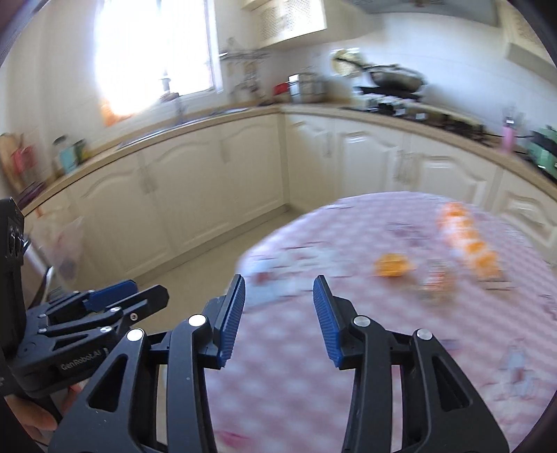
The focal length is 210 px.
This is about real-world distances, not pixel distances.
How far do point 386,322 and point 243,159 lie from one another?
119.8 cm

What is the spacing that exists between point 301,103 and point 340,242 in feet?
4.833

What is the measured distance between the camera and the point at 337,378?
132 mm

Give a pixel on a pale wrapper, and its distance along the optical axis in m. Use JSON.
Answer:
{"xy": [275, 268], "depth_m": 0.238}

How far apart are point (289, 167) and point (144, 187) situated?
919 millimetres

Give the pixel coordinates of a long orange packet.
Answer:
(470,240)

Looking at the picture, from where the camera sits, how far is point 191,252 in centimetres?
126.8

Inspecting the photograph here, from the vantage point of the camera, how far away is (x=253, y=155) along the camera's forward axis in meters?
1.248

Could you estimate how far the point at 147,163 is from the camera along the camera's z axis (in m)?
0.878

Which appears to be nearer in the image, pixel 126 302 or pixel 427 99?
pixel 126 302

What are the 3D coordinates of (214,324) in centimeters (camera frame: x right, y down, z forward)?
(-2.6, 4.0, 7.8)

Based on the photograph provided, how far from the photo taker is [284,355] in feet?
0.510

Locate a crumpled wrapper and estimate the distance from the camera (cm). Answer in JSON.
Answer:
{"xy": [435, 279], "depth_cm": 19.4}

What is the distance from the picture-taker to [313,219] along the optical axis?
310mm

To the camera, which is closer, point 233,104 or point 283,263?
point 283,263

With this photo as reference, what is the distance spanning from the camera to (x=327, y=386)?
12.8cm

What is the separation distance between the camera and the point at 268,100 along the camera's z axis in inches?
65.27

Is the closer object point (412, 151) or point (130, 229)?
point (412, 151)

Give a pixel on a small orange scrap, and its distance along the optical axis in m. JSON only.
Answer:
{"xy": [392, 265], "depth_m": 0.215}

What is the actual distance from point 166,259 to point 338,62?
5.942 ft

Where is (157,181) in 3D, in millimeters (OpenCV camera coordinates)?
(-609, -230, 950)
